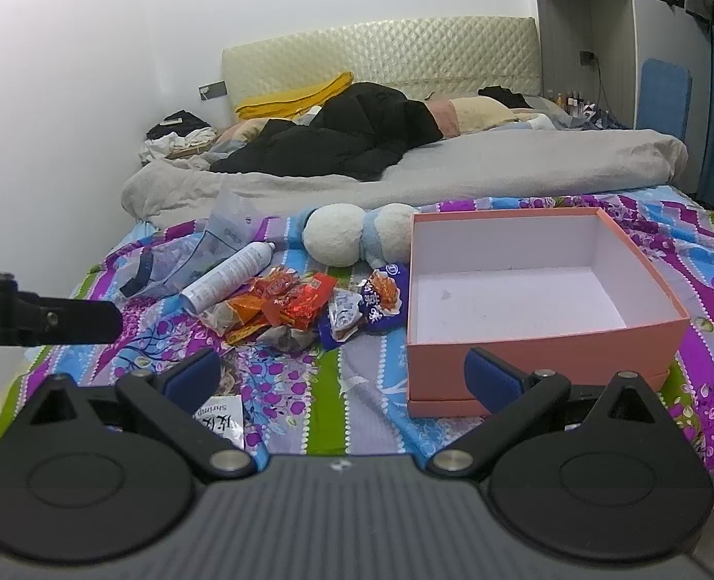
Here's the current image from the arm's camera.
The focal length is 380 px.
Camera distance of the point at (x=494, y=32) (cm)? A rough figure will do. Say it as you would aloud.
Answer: one hundred sixty-two centimetres
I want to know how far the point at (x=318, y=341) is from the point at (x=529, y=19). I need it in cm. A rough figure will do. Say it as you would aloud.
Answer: two hundred fourteen centimetres
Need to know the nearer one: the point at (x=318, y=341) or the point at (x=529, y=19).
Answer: the point at (x=318, y=341)
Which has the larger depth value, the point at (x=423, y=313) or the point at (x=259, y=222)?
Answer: the point at (x=259, y=222)
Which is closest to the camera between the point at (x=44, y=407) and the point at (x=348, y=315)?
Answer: the point at (x=44, y=407)
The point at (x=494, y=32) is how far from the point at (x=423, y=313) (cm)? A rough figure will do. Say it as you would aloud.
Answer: one hundred eighty-eight centimetres
